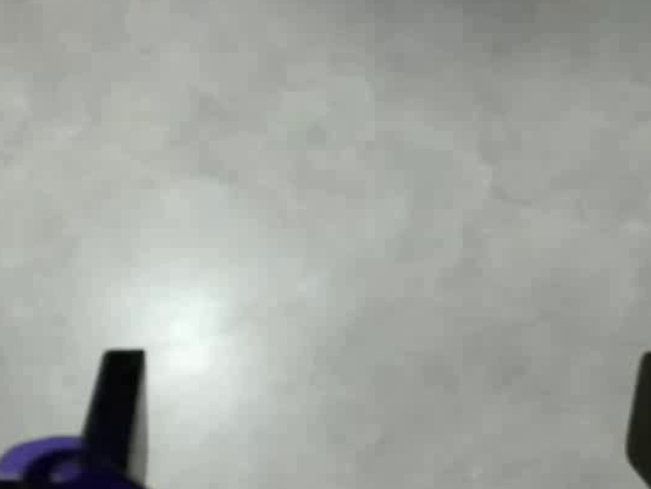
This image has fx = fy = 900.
Camera-to-surface at (218, 29) range?

20.2 inches

Where along the depth axis is the surface at (280, 147), counting from the camera?

21.5 inches

How far from the camera would you say the surface at (241, 448) is?

23.7 inches

How much distance separates the camera from the surface at (633, 378)?

26.1 inches

At what distance from the camera does the surface at (5, 0) appear?

18.9 inches

Find the depth of the surface at (204, 199).

21.4 inches

camera to the surface at (89, 14) distance pls

19.4 inches

Give me the direct distance from the surface at (218, 29) to the surface at (89, 14).

2.9 inches

